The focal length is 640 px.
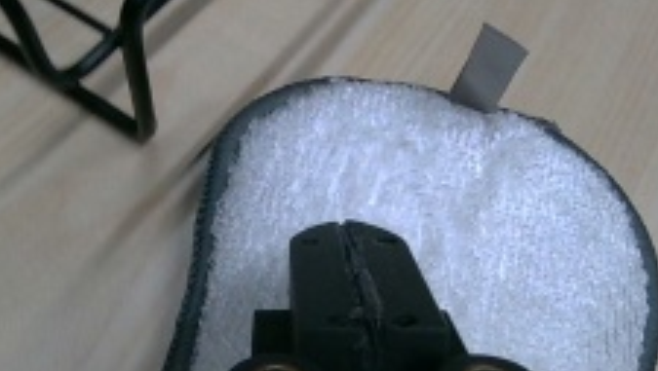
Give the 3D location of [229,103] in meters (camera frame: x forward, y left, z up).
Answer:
(0.154, 0.024, 0.020)

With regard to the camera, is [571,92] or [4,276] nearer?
[4,276]

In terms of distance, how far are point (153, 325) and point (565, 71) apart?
127mm

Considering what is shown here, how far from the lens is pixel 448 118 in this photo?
5.86 inches

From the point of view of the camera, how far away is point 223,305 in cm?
10.7

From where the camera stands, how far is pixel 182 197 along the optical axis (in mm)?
137

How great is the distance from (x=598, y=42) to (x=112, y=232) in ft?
0.47

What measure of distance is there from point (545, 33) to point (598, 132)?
3.4cm

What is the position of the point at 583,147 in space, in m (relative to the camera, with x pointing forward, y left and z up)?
(0.165, -0.064, 0.009)

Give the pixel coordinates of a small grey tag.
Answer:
(486, 62)

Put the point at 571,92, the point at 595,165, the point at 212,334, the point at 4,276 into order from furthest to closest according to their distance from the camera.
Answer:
the point at 571,92, the point at 595,165, the point at 4,276, the point at 212,334

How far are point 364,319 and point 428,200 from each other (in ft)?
0.18

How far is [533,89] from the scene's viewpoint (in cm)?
17.3

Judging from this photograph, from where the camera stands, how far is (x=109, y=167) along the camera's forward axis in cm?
14.0

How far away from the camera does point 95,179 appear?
13.8cm

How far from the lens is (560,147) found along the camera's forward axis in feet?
0.48

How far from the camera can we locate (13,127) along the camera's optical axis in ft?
0.46

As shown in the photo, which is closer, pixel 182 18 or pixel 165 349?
pixel 165 349
